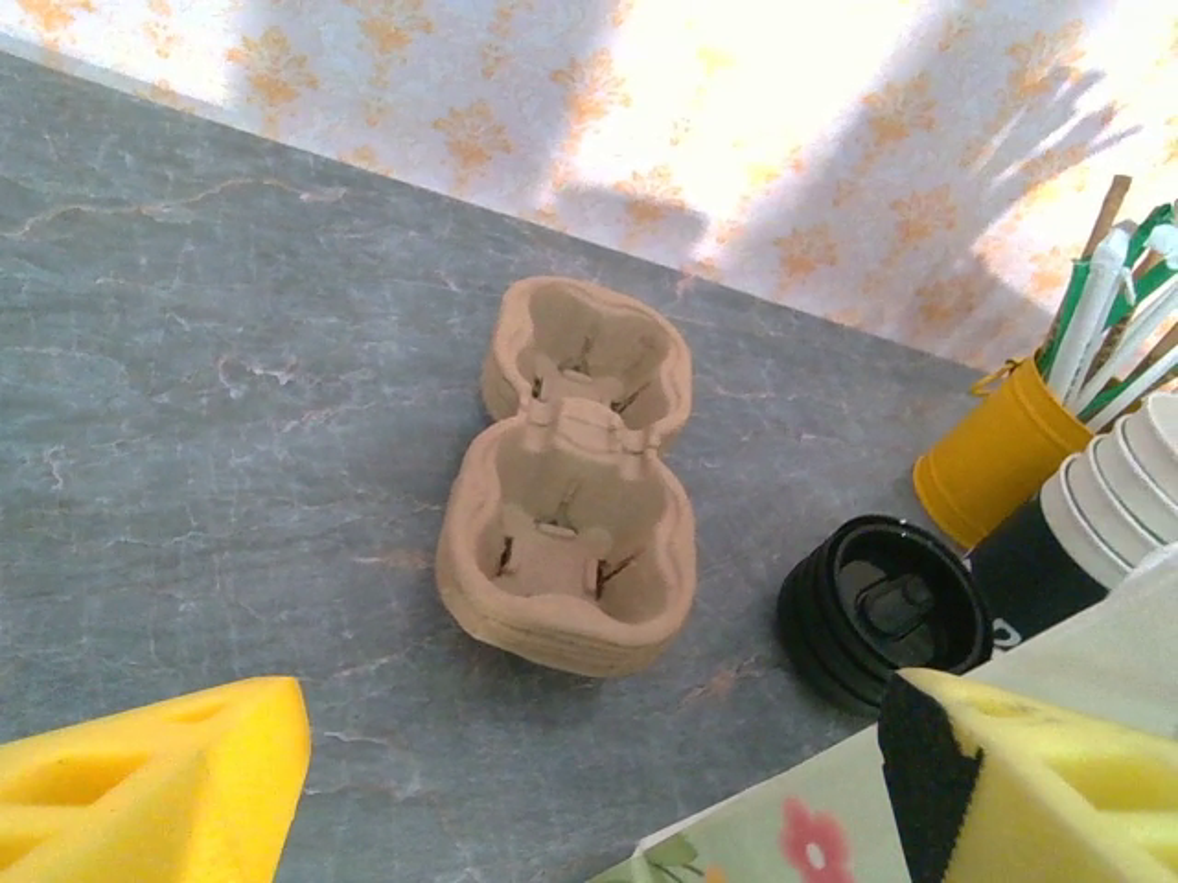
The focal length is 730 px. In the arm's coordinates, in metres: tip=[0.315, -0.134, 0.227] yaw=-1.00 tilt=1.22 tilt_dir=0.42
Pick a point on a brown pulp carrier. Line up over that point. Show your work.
Brown pulp carrier: pixel (567, 525)
Where the gripper would land: below the picture
Error right in the picture ≈ 0.061 m
Error up in the picture ≈ 0.167 m
Picture right, in the arm's axes = (cos(yaw), sin(yaw)) = (cos(-1.00), sin(-1.00)) = (0.540, -0.841)
Picture up, in the arm's axes = (-sin(yaw), cos(yaw)) = (0.841, 0.540)
Move = error right * picture right + error up * picture up = 0.061 * (0.540, -0.841) + 0.167 * (0.841, 0.540) = (0.173, 0.039) m
New position = tip + move = (0.315, -0.134) + (0.173, 0.039) = (0.488, -0.095) m
Length of the move = sqrt(0.173^2 + 0.039^2) = 0.177 m
Lined up before the move (within 0.02 m)? 0.177 >= 0.02, so no
